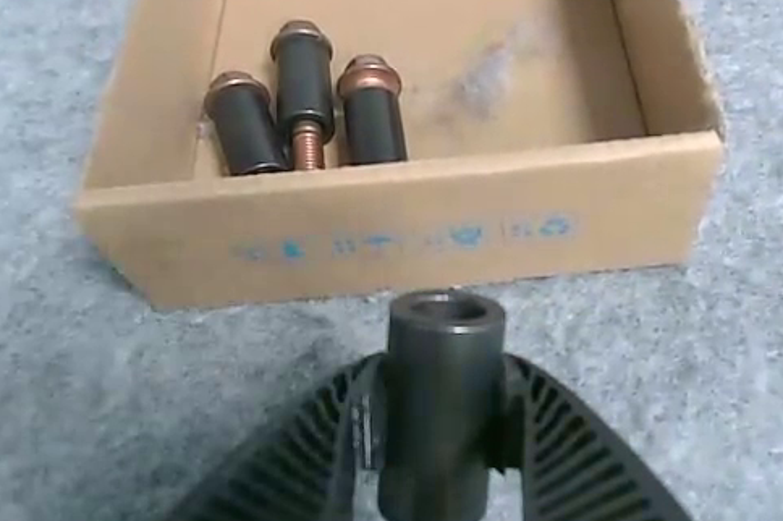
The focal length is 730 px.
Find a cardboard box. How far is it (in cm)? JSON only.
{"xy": [431, 233], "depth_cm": 18.2}
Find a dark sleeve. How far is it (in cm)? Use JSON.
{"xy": [442, 416], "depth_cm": 11.8}
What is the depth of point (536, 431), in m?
0.107
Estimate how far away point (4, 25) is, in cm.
28.6
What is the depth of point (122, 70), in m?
0.197
